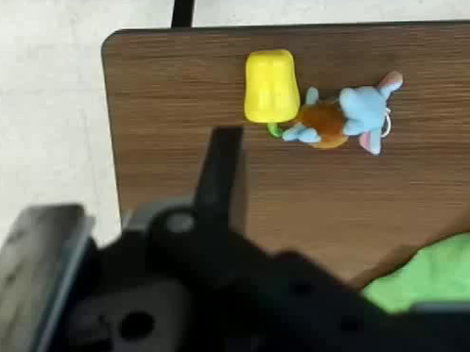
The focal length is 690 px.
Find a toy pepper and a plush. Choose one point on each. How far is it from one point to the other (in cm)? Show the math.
Toy pepper: pixel (270, 85), depth ~ 51.0 cm
Plush: pixel (363, 108), depth ~ 54.0 cm
Difference in the image plane ~ 7.3 cm
Depth difference = 54.0 - 51.0 = 3.0 cm
Total distance = sqrt(difference in the image plane**2 + depth difference**2) = sqrt(7.3**2 + 3.0**2) = 7.9 cm
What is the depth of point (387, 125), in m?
0.574
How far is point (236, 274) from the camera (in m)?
0.094
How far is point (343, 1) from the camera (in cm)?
121.6
